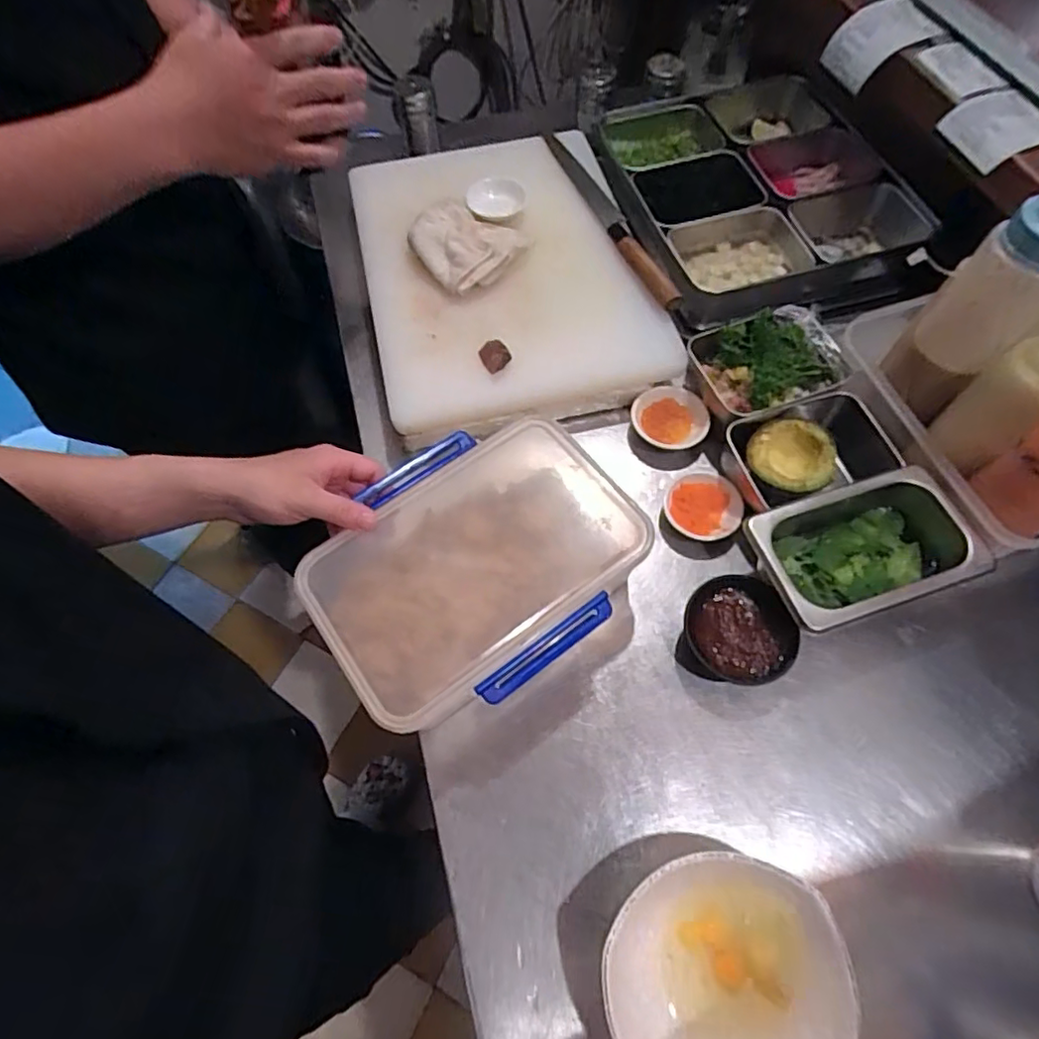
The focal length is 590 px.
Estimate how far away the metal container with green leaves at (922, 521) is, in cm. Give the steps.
Edges: (770, 581), (958, 512)
True size ≈ 17.3 cm
Size in pixels = √((958 − 770)² + (581 − 512)²) = 200 px
Distance = focal length × true size / size in pixels = 590 × 17.3 / 200 = 51.0 cm
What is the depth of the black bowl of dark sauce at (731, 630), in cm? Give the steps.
Edges: (680, 637), (799, 637)
True size ≈ 10.0 cm
Size in pixels = 799 − 680 = 119 px
Distance = focal length × true size / size in pixels = 590 × 10.0 / 119 = 49.6 cm
